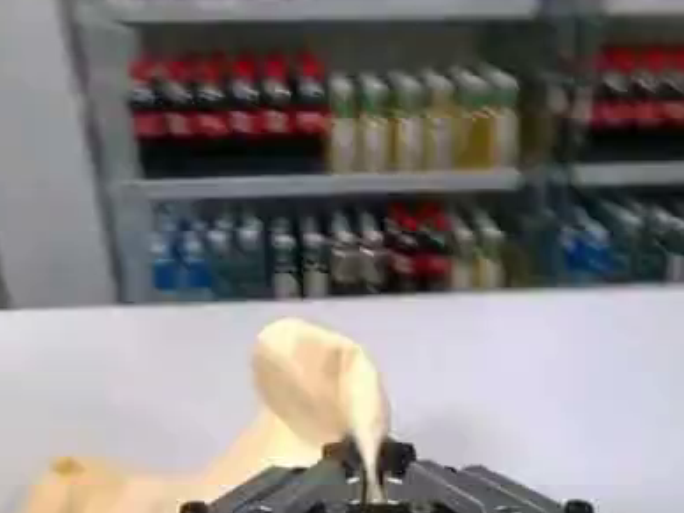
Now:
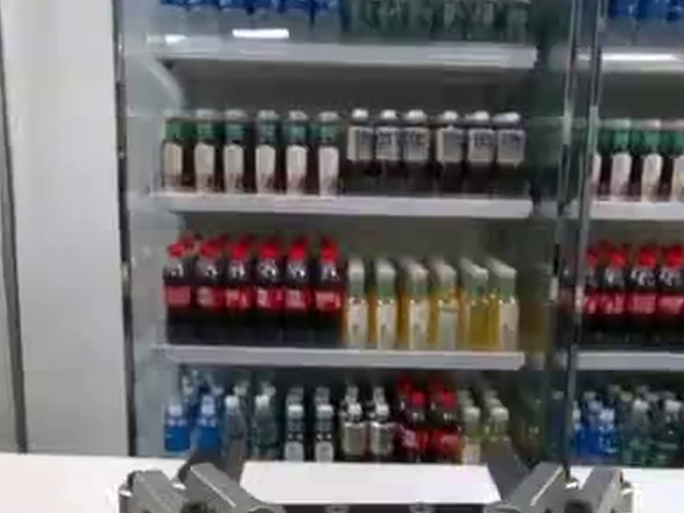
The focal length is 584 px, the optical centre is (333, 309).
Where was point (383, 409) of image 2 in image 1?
[375, 236]
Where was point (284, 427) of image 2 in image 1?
[272, 259]
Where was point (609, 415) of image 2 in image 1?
[600, 231]
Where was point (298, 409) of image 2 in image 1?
[285, 240]
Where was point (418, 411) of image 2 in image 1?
[411, 237]
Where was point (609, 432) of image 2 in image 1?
[600, 249]
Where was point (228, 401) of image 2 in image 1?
[211, 235]
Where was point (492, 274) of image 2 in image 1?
[492, 85]
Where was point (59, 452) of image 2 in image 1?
[40, 298]
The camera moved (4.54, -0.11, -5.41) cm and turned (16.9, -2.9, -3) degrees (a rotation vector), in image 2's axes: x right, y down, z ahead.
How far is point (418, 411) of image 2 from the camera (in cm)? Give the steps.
Match in image 1: (411, 237)
Lens distortion: small
Corrected for the turn = (411, 237) rotated by (-16.9, 2.9, 3) degrees = (441, 416)
Parallax in x = 441 - 418 = 23 px
Pixels from centre = 441 - 333 = 108 px
Depth = (focal length × move right - pixels from centre × move ahead) / parallax = (584 × 4.54 - 108 × (-5.41)) / 23 = (2651.36 - (-584.28)) / 23 = 3235.64 / 23 = 140.7 cm
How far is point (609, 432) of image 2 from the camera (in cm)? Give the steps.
Match in image 1: (600, 249)
Lens distortion: small
Corrected for the turn = (600, 249) rotated by (-16.9, 2.9, 3) degrees = (640, 439)
Parallax in x = 640 - 609 = 31 px
Pixels from centre = 640 - 333 = 307 px
Depth = (focal length × move right - pixels from centre × move ahead) / parallax = (584 × 4.54 - 307 × (-5.41)) / 31 = (2651.36 - (-1660.87)) / 31 = 4312.23 / 31 = 139.1 cm
